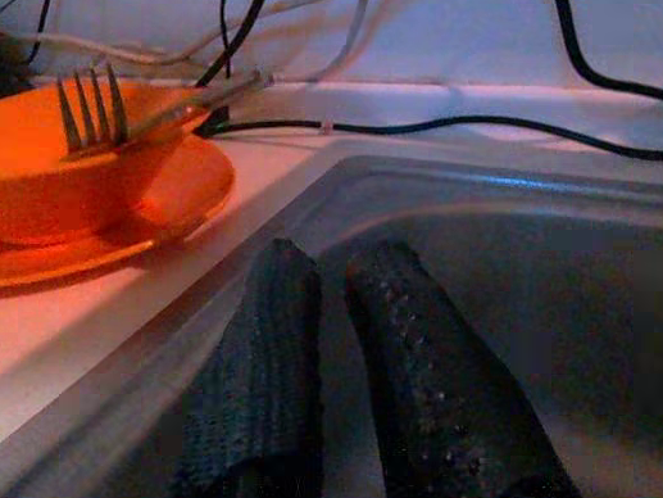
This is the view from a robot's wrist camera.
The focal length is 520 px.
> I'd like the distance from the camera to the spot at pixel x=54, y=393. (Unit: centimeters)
about 17.5 centimeters
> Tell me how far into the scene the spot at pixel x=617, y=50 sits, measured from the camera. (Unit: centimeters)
about 30.6 centimeters
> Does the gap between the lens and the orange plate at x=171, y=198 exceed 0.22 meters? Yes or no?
yes
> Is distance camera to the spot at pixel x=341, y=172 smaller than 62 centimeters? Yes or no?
yes
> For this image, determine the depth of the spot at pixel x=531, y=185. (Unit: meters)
about 0.294 meters
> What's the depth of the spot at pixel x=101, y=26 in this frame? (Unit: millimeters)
about 459 millimeters
